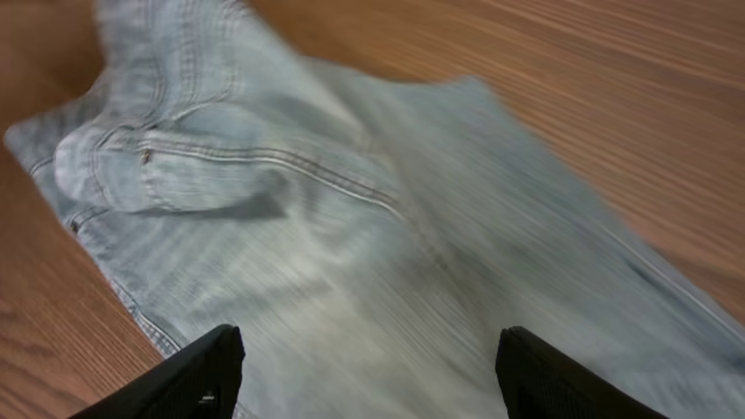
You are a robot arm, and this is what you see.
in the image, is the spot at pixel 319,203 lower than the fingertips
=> No
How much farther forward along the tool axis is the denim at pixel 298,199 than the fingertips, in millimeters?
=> 168 millimeters
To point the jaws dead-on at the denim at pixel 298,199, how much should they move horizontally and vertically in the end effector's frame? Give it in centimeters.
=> Left: 5.0 centimeters and down: 3.2 centimeters
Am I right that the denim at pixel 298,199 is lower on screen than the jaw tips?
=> No
